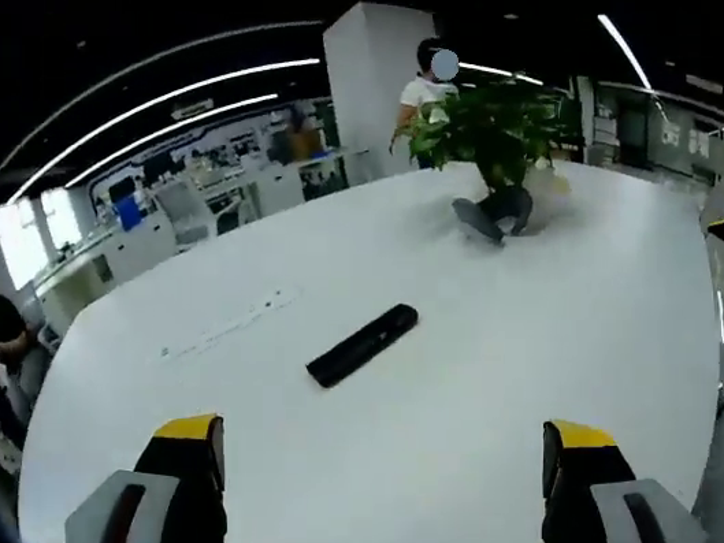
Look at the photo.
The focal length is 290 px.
Pixel (281, 60) or pixel (549, 229), farther from camera? Pixel (281, 60) sits farther back.
How far back from the lens is pixel (233, 430)? Pixel (233, 430) sits about 0.251 meters away.
Tell me how far into the scene pixel (322, 435) sits, measured from the camera. 0.238 meters from the camera.
Please compare pixel (270, 153) and pixel (481, 163) and say which is nearer to the camera. Should be pixel (481, 163).
distance from pixel (270, 153) to pixel (481, 163)? Straight line: 2.929 meters.
How far does the camera sit from pixel (219, 230)? That's 1.762 meters.
Give the 3D distance separating pixel (233, 430) and pixel (281, 60). Somewhere around 5.026 meters.
